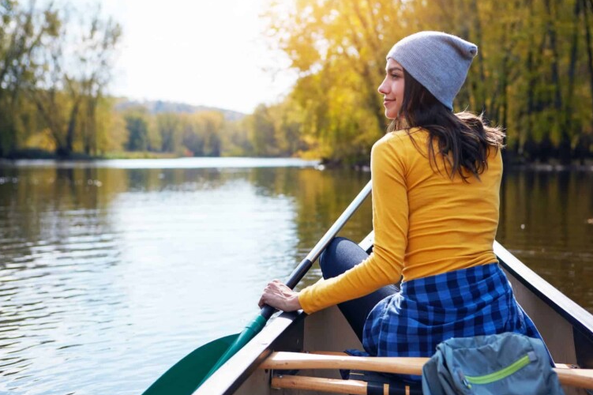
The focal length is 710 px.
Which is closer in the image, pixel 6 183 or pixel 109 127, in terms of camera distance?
pixel 6 183

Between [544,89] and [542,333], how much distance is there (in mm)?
23950

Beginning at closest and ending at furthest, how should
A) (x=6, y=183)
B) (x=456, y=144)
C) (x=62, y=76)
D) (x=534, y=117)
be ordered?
(x=456, y=144) < (x=6, y=183) < (x=534, y=117) < (x=62, y=76)

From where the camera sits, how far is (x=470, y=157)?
210 cm

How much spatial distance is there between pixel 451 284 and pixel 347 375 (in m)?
0.63

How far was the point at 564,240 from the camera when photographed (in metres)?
8.48

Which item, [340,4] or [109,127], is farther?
[109,127]

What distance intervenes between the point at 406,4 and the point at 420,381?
23.1 metres

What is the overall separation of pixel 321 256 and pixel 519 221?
26.5 ft

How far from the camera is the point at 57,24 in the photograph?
46.7m

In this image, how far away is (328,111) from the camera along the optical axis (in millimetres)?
29806

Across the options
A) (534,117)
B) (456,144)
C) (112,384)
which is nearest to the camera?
(456,144)

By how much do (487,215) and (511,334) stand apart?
15.0 inches

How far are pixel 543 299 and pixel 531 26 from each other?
23286 mm

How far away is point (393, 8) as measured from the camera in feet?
77.9

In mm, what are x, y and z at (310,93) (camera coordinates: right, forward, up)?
(552, 27447, 4027)

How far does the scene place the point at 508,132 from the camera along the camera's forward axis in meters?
28.6

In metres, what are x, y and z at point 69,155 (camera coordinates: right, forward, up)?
(-16.76, 52.15, 3.11)

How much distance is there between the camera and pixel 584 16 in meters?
22.4

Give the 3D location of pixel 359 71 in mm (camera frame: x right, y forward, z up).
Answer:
(2309, 25871, 4603)

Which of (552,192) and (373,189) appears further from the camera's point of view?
(552,192)

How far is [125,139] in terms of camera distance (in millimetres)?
76004

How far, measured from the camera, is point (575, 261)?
23.4 ft
